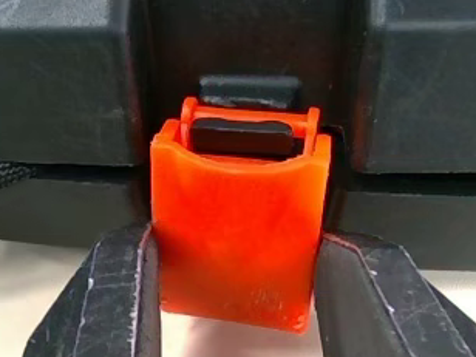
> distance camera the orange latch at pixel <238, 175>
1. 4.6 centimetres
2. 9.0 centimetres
2.
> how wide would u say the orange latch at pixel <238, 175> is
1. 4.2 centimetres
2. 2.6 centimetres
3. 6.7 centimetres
2.
